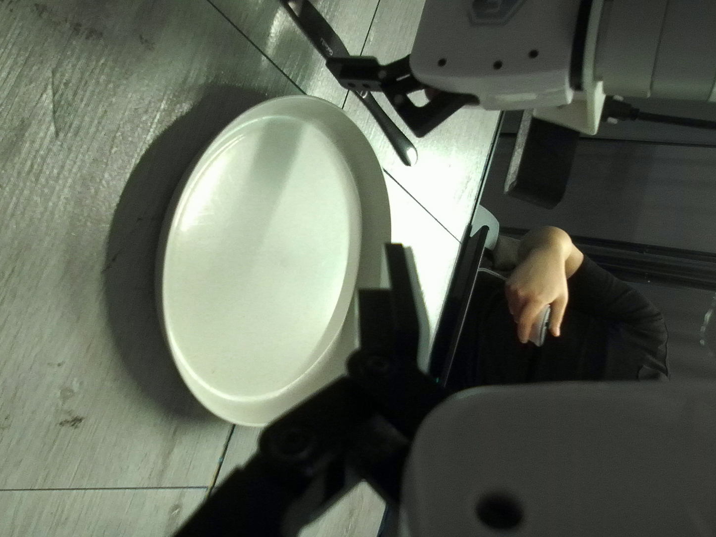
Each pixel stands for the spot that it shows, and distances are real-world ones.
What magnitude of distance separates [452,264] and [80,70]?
51.2 centimetres

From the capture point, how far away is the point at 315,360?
0.490 m

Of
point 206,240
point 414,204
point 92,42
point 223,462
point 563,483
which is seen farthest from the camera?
point 414,204

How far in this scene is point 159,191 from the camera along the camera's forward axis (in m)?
0.340

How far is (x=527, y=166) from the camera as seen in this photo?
0.372m

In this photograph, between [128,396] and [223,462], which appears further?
[223,462]

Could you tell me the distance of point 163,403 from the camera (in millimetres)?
366

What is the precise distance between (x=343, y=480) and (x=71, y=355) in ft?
0.863

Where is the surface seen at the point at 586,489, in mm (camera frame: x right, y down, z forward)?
(28, 27, 67)

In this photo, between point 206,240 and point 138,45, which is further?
point 206,240

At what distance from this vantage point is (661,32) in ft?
0.875

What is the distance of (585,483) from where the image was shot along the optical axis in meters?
0.068

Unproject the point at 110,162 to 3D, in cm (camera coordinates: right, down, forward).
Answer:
(-14.5, -6.2, 31.0)

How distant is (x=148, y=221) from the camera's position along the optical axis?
13.23 inches

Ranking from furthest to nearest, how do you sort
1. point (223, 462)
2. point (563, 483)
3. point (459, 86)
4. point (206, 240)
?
point (223, 462), point (206, 240), point (459, 86), point (563, 483)

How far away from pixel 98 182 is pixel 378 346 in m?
0.257

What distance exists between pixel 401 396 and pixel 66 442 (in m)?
0.292

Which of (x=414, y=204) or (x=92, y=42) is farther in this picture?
(x=414, y=204)

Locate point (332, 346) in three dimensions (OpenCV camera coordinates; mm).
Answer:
(-24, 74, 506)

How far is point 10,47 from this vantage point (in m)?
0.260

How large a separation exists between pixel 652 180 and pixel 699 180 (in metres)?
0.142

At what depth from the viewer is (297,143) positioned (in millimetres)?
429

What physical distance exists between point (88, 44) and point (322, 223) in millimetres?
233
